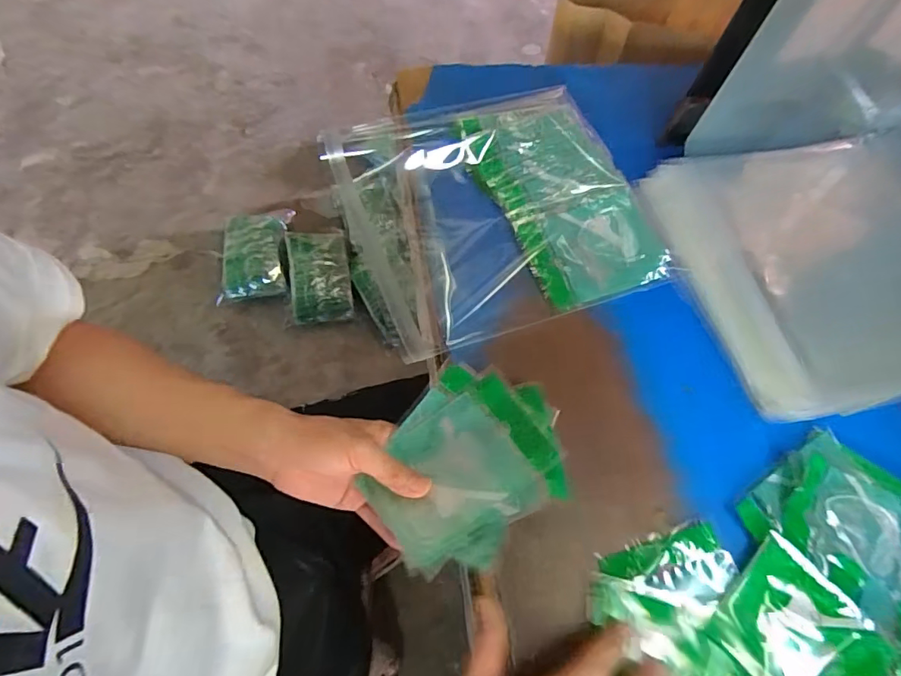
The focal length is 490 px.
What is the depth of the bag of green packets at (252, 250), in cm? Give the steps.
Edge pixels: (255, 214), (255, 301)
Real span ≈ 24.5 cm
Span in pixels = 301 - 214 = 87 px
Depth = focal length * real span / span in pixels = 490 * 24.5 / 87 = 138.0 cm
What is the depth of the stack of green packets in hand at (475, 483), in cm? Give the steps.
Edge pixels: (393, 538), (544, 396)
Real span ≈ 16.9 cm
Span in pixels = sqrt((544 - 393)^2 + (538 - 396)^2) = 207 px
Depth = focal length * real span / span in pixels = 490 * 16.9 / 207 = 40.0 cm
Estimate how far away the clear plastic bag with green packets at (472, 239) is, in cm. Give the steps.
Edge pixels: (356, 261), (625, 176)
Real span ≈ 31.2 cm
Span in pixels = sqrt((625 - 356)^2 + (261 - 176)^2) = 282 px
Depth = focal length * real span / span in pixels = 490 * 31.2 / 282 = 54.2 cm
